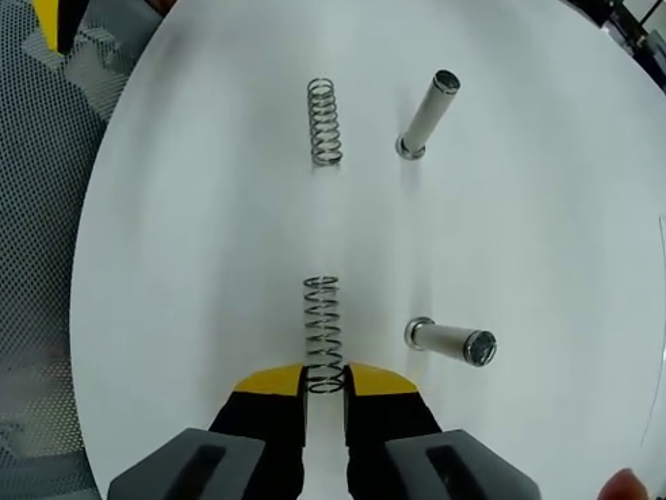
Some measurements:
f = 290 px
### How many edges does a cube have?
Twelve edges

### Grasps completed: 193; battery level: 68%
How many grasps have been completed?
193 grasps have been completed.

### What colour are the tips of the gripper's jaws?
The tips of the jaws are yellow.

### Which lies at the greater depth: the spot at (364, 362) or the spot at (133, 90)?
spot at (133, 90)

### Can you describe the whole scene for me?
Two coil springs and two silvery cylindrical parts with flanged ends are laid out on a white, rounded surface. A black and grey gripper with yellow tips reaches in from the bottom, with its jaws around the end of the nearer spring. Grey mesh material shows along the left side, and a fingertip is visible in the bottom right corner.

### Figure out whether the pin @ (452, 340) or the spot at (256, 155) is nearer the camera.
pin @ (452, 340)

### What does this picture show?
A gripper with yellow-tipped jaws is at one of two metal springs on a white surface, with two metal pin-like parts beside them.

